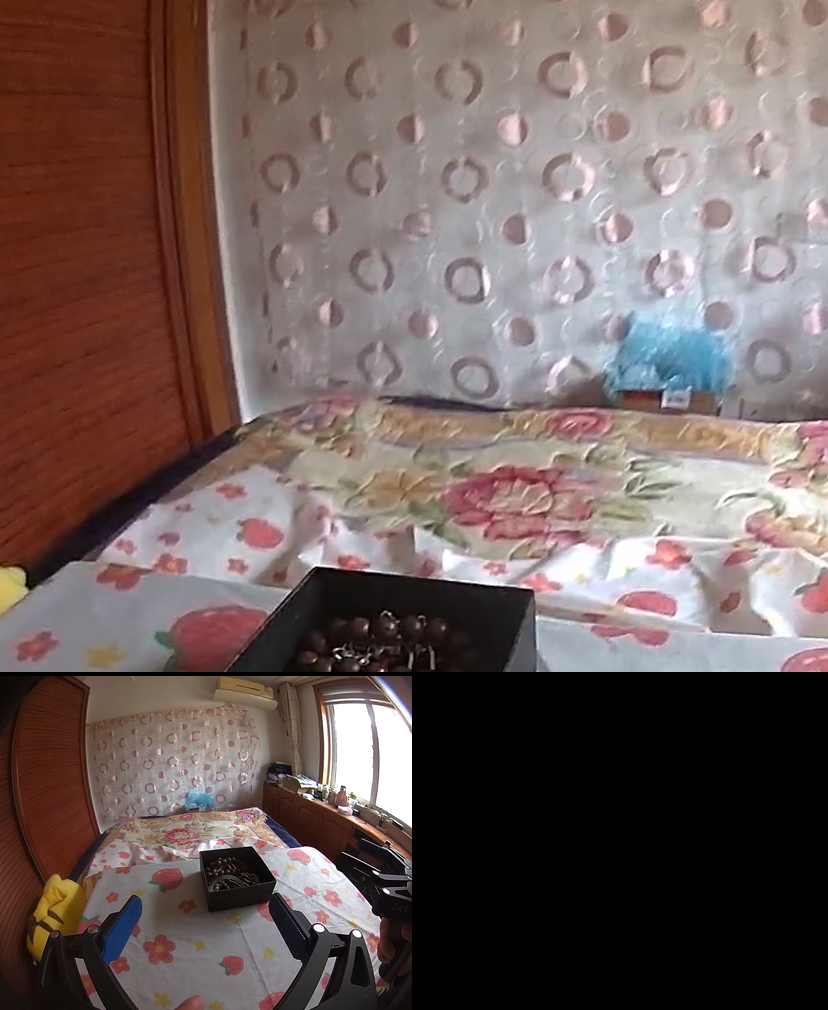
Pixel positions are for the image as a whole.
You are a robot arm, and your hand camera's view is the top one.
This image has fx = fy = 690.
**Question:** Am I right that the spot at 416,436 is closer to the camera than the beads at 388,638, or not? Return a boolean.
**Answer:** False

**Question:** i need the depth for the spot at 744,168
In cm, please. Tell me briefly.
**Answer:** Seen from the camera, the spot at 744,168 lies at a depth of 188.0 centimeters.

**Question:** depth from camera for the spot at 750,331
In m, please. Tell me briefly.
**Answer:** From the lens, the spot at 750,331 is about 1.962 meters away.

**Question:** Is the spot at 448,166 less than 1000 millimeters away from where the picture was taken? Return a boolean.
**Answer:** False

